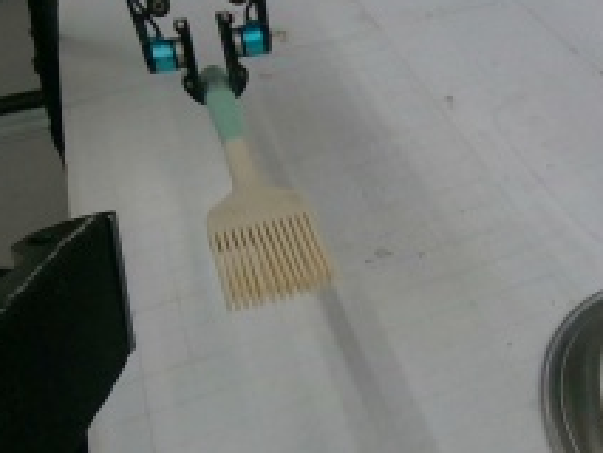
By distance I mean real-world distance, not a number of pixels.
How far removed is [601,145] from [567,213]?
2.66 inches

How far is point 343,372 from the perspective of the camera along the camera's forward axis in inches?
11.56

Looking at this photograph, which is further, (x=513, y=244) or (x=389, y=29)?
(x=389, y=29)

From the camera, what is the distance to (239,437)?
27.9cm

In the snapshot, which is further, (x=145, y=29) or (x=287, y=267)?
(x=145, y=29)

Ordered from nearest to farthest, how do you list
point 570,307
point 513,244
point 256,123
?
point 570,307, point 513,244, point 256,123

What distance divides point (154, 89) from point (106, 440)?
0.264 meters

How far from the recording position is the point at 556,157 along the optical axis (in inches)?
14.77

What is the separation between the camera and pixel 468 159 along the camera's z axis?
38.1cm

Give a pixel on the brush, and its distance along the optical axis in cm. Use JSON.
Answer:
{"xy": [264, 244], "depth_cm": 18.6}

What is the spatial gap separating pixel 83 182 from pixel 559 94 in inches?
12.74

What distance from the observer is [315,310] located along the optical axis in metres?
0.318

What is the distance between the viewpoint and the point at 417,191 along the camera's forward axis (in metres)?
0.367

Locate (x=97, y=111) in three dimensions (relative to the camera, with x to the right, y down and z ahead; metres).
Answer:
(-0.143, -0.081, 0.446)

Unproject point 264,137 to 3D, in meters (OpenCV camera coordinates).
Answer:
(-0.024, -0.060, 0.411)

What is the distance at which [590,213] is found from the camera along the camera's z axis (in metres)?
0.343

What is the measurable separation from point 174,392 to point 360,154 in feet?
0.605

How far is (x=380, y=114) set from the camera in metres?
0.418
